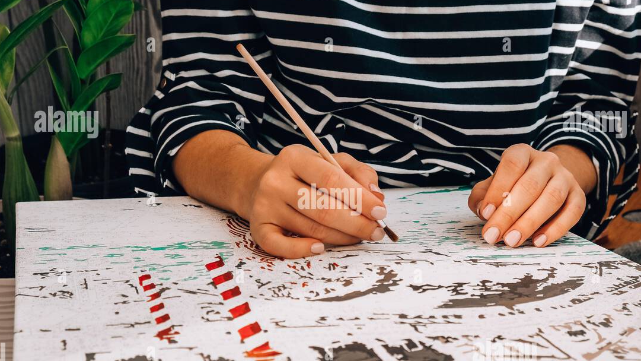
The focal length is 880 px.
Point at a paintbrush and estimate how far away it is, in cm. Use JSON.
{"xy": [300, 123], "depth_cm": 55.8}
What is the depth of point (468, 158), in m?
0.709
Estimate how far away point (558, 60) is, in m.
0.697
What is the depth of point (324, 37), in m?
0.665
